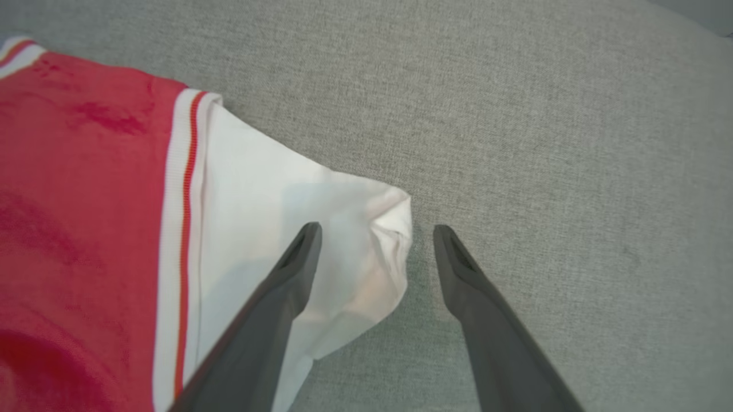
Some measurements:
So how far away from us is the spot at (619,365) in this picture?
Depth: 5.8 inches.

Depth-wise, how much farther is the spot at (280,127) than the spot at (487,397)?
2.6 inches.

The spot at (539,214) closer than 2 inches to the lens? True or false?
false

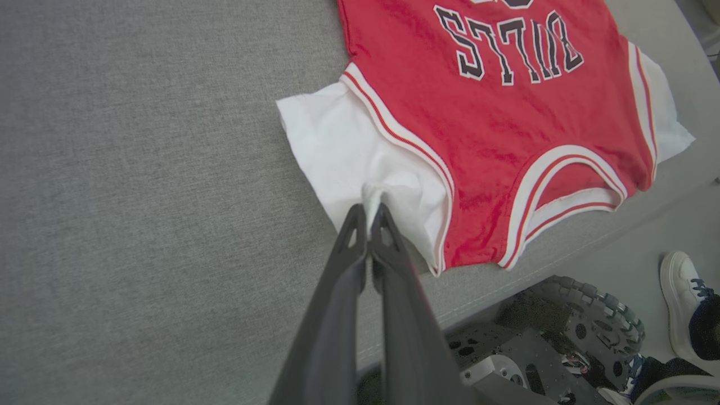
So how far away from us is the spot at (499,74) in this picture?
Depth: 9.0 inches.

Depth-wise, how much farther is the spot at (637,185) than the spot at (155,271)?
5.0 inches.

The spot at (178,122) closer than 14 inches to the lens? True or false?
true

